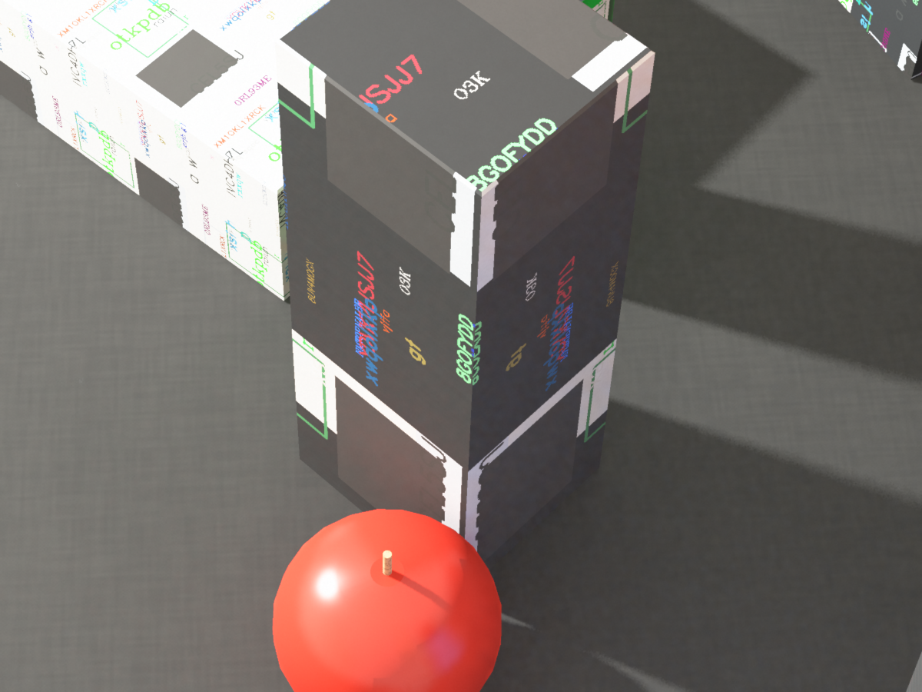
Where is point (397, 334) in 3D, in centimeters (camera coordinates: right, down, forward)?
(-1.8, -0.3, 67.8)

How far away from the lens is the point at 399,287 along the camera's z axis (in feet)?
2.161

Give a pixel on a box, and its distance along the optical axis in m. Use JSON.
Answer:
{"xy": [458, 249], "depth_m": 0.621}

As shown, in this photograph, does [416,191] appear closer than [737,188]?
Yes

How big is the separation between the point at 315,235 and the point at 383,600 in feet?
0.348

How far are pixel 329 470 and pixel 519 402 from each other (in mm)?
100

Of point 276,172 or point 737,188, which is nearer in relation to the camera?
point 276,172

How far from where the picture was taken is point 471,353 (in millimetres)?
652

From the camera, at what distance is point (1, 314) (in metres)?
0.820

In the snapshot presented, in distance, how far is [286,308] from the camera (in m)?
0.824

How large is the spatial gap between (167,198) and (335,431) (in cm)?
12.8

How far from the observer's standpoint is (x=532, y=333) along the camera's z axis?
67.5 centimetres

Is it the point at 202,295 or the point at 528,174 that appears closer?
the point at 528,174

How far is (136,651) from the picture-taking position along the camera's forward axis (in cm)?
74.9

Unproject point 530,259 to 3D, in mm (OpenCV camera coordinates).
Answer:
(18, -23, 642)

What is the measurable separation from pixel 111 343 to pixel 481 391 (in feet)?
0.620

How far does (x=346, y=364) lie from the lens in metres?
0.716

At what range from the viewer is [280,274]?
2.668 ft
